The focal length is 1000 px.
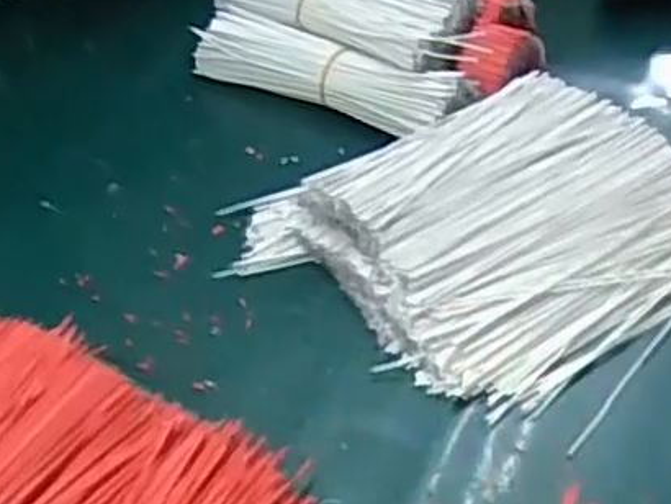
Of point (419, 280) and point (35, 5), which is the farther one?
point (35, 5)

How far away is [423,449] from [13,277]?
193 mm

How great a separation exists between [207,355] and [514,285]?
0.403 feet

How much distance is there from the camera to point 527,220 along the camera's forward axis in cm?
40.6

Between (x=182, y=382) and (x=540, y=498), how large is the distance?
0.139 m

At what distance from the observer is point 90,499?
0.325m

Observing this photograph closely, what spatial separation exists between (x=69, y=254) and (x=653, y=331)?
24.6 cm

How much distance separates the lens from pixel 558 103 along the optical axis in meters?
0.456

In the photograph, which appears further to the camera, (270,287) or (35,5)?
(35,5)

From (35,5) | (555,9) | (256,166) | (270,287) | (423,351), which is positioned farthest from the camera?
(35,5)

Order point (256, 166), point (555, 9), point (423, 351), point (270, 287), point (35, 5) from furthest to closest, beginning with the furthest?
point (35, 5)
point (555, 9)
point (256, 166)
point (270, 287)
point (423, 351)

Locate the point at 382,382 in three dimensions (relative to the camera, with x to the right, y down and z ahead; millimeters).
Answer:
(18, 49, 377)

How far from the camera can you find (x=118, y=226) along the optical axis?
0.450m

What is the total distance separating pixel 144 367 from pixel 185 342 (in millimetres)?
19

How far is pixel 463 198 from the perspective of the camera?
0.411m

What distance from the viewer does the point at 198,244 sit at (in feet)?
1.442

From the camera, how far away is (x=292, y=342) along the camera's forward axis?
0.394 m

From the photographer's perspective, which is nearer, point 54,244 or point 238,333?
point 238,333

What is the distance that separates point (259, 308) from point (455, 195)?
0.306ft

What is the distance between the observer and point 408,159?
0.428 m

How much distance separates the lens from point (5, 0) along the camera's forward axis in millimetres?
604

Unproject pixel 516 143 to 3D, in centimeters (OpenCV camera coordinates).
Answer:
(8.0, -4.8, 43.5)

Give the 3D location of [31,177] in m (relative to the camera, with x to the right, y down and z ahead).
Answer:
(-0.145, -0.036, 0.480)
